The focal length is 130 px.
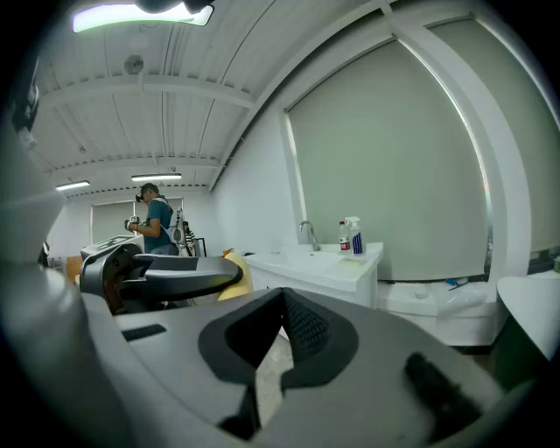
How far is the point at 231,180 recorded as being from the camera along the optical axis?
8.815 ft

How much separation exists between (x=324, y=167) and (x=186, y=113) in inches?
89.54

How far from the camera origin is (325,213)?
1.226m

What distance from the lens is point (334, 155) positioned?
1.102m

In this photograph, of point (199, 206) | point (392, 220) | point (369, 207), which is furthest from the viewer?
point (199, 206)

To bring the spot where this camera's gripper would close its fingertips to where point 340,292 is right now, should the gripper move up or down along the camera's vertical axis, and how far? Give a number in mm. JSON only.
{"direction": "down", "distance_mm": 248}

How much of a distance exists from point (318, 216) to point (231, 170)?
2.273 meters

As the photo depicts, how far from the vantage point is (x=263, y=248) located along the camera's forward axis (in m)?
1.839

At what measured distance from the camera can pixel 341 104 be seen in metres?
0.966

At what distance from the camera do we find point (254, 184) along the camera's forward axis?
1.953 m

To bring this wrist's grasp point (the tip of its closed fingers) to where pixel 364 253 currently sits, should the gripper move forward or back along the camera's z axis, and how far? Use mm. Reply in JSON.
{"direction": "forward", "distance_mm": 639}

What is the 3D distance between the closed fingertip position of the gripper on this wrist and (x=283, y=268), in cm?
66.0

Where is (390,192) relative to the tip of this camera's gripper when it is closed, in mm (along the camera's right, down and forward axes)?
(781, -253, 685)

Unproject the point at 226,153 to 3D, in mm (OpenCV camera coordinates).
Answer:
(-1231, -1433, 2564)

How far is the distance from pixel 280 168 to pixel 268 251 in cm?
107.9

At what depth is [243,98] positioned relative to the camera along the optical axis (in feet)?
4.639

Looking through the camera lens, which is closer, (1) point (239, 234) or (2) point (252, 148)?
(2) point (252, 148)

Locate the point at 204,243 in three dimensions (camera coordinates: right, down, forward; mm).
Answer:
(-2244, 681, 3420)

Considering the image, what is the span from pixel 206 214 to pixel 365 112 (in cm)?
443.9

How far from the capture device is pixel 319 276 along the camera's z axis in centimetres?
52.4

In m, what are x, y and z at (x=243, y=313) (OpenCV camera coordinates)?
(-0.022, 0.052, 0.063)

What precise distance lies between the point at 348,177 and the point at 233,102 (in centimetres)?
181.0

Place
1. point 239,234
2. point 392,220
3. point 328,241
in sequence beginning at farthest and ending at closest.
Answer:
point 239,234 > point 328,241 > point 392,220

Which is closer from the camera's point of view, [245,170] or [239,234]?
[245,170]

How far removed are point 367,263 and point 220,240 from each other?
375.7cm

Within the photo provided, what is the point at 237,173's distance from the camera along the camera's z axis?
2417mm

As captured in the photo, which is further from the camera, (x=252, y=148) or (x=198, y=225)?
(x=198, y=225)
